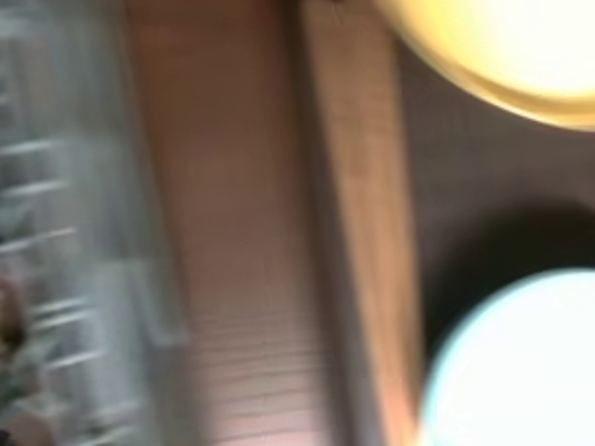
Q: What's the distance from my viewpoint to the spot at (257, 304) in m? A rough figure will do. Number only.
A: 0.29
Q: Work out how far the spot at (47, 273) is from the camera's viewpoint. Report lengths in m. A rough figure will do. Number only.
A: 0.28
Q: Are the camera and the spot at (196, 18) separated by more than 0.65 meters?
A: Nope
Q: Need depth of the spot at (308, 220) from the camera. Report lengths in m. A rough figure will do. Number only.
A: 0.29
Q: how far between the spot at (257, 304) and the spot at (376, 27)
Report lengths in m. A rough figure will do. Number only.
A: 0.12
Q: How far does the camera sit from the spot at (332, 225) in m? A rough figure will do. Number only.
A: 0.29
